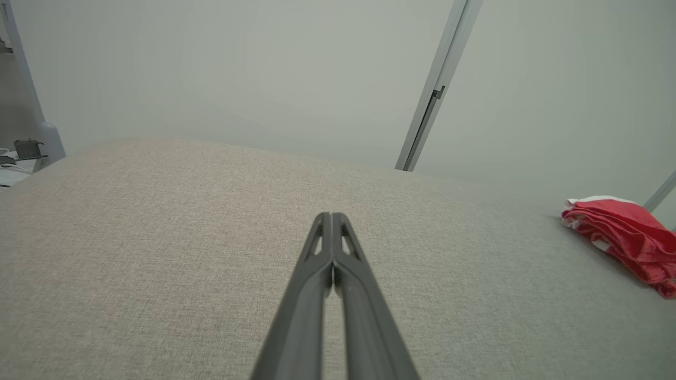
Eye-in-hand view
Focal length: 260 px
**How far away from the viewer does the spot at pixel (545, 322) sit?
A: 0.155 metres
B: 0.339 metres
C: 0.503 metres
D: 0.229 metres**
D: 0.229 metres

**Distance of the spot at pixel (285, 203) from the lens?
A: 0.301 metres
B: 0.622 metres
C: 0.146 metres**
A: 0.301 metres

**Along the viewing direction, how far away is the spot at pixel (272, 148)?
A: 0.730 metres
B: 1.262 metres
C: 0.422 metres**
A: 0.730 metres

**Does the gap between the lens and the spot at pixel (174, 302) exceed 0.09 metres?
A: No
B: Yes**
B: Yes

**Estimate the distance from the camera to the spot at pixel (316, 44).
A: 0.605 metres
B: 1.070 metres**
A: 0.605 metres

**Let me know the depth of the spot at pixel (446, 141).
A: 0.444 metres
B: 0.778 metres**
B: 0.778 metres

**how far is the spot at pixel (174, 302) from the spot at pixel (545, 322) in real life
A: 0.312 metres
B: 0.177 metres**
A: 0.312 metres

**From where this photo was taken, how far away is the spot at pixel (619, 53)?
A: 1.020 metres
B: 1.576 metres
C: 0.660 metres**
C: 0.660 metres

